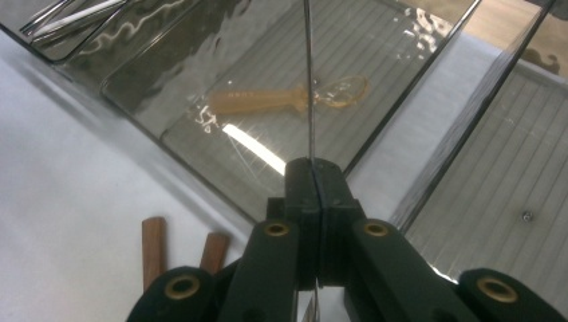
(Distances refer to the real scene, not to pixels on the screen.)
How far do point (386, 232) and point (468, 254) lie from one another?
0.177 meters

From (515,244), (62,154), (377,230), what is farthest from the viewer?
(62,154)

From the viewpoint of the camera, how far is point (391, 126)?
24.0cm

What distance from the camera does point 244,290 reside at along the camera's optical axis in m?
0.051

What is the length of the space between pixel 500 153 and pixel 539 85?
0.077m

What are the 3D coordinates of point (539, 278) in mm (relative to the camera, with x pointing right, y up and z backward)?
(171, -79, -194)

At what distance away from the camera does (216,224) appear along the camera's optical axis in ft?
0.724

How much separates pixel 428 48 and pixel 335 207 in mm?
252

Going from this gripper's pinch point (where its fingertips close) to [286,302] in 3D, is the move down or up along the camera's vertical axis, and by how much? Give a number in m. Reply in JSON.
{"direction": "down", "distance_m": 0.017}

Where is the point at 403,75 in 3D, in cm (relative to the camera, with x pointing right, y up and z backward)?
(10.6, 7.5, -25.6)

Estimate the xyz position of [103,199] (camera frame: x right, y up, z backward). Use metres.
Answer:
(-0.145, -0.031, -0.234)

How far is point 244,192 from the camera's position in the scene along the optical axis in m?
0.227

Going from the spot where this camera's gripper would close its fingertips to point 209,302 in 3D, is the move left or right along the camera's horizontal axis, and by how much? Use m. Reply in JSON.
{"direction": "left", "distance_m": 0.022}

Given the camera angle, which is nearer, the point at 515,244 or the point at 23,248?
the point at 515,244

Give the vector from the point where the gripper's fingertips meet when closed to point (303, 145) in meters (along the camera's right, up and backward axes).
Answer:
(0.007, 0.019, -0.126)

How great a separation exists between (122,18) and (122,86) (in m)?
0.161

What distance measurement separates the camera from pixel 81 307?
0.672 feet

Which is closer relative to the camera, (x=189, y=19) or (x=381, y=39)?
(x=189, y=19)

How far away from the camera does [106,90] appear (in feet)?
0.586

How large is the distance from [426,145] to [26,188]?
0.331 m

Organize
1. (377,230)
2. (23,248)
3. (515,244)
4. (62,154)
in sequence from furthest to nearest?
(62,154) > (23,248) > (515,244) > (377,230)

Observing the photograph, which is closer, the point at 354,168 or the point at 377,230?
the point at 377,230

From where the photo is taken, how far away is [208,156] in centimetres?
24.0

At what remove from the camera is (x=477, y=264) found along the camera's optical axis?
0.653ft

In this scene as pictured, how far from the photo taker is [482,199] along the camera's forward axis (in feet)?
0.705

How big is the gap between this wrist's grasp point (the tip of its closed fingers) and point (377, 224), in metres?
0.045
